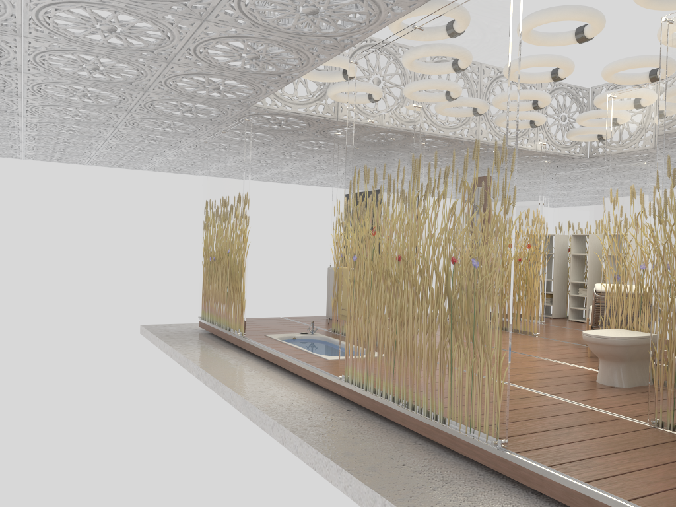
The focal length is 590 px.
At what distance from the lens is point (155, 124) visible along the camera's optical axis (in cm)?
842

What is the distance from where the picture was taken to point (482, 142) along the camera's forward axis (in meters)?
3.33

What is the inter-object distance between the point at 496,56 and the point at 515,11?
0.86 feet

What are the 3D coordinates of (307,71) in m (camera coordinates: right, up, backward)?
(-0.29, 1.77, -5.70)

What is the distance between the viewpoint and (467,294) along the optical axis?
3.41 meters

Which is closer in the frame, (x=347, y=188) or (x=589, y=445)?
(x=589, y=445)

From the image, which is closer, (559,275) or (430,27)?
(430,27)

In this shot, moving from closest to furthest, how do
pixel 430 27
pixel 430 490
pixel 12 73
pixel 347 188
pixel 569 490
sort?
pixel 569 490 < pixel 430 490 < pixel 430 27 < pixel 347 188 < pixel 12 73

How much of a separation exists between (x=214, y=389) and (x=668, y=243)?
391 centimetres

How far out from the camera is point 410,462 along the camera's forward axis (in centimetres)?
341

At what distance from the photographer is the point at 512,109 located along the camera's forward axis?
3.23m

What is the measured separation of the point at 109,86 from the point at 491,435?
548 centimetres

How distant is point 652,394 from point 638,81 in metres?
4.07

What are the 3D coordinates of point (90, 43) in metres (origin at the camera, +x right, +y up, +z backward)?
(-2.16, 1.83, -5.10)

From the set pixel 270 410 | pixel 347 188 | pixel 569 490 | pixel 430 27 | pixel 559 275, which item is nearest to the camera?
pixel 569 490

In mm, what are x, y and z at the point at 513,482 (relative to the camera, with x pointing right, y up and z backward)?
(946, -1234, -3159)

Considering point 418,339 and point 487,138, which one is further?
point 418,339

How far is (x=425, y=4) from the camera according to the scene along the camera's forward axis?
4.70 m

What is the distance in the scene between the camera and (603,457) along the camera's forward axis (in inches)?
123

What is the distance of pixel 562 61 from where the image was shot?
591 centimetres

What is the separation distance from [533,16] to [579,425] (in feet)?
10.8

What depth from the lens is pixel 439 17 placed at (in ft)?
12.2

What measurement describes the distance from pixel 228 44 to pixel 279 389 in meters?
3.01
